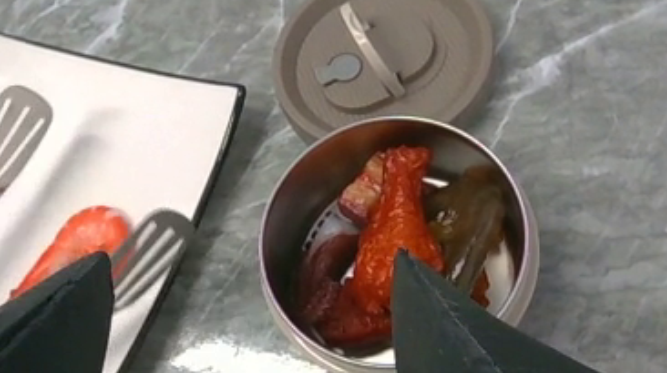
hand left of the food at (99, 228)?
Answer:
No.
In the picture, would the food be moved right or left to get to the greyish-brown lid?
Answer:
Right.
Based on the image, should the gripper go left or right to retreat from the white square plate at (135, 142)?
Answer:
Right.
